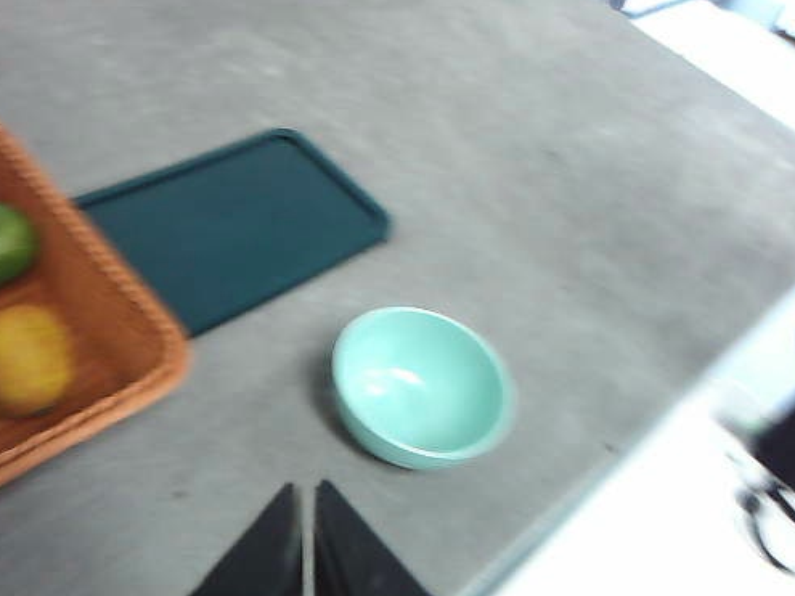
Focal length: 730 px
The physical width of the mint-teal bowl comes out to 12.0 centimeters.
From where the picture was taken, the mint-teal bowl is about 52.8 centimeters away.
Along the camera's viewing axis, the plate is 61.3 centimeters out.
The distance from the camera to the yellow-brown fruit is 43.5 centimeters.
